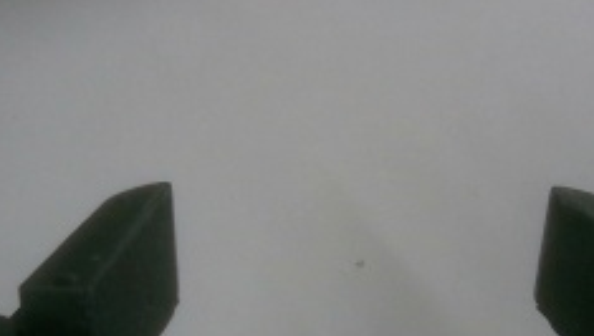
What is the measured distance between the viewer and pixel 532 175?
227 millimetres

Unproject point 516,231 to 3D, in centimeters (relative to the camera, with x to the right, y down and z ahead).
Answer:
(8.7, 2.5, 21.4)

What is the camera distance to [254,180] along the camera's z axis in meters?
0.24

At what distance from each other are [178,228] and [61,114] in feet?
0.31

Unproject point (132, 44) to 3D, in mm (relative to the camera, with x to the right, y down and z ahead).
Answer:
(-88, -66, 297)

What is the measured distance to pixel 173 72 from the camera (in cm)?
28.2

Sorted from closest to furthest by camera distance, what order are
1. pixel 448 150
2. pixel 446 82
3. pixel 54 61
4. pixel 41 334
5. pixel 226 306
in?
pixel 41 334 < pixel 226 306 < pixel 448 150 < pixel 446 82 < pixel 54 61

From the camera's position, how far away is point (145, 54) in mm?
291

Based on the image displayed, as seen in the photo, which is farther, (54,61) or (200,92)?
(54,61)

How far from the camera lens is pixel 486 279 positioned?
20.4 cm

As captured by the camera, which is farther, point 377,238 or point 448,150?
point 448,150

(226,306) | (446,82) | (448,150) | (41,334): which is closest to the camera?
(41,334)

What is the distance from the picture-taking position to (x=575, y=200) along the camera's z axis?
0.299 feet

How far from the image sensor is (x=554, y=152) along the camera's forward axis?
23.3cm

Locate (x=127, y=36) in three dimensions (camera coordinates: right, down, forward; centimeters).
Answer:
(-9.1, -7.1, 30.0)

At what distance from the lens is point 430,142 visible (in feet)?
0.79

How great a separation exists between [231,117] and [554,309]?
0.19 metres

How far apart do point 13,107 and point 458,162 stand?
21.7 centimetres

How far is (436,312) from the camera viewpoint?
199mm

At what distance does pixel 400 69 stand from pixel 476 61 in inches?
1.46

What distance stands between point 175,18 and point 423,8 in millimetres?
135

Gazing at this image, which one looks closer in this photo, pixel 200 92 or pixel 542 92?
pixel 542 92

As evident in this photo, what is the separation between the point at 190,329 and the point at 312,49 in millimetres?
152
